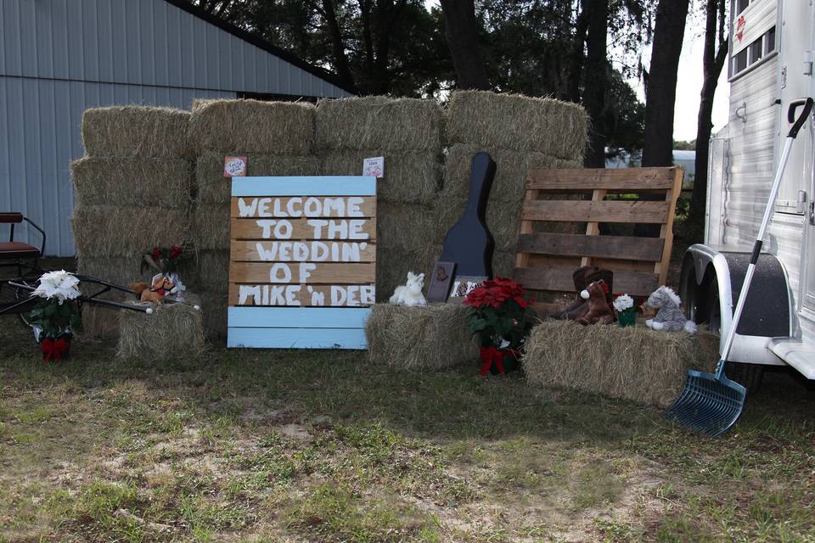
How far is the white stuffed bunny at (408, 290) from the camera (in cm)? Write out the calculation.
Endpoints: (388, 302), (427, 302)
Real span ≈ 29.7 cm
Span in pixels = 427 − 388 = 39 px
Focal length ≈ 770 px
Depth = focal length × real span ÷ span in pixels = 770 × 29.7 ÷ 39 = 586.4 cm
